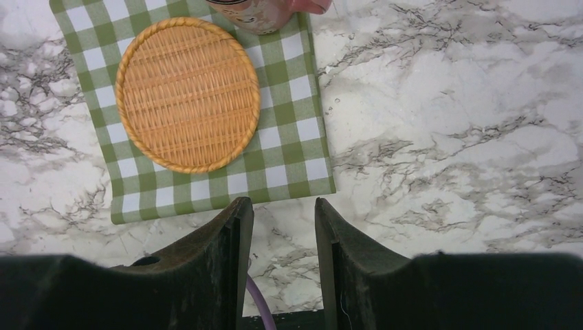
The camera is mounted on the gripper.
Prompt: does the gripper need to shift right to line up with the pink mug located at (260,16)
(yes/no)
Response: no

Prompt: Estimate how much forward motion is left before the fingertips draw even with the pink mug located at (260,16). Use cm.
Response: 19.9 cm

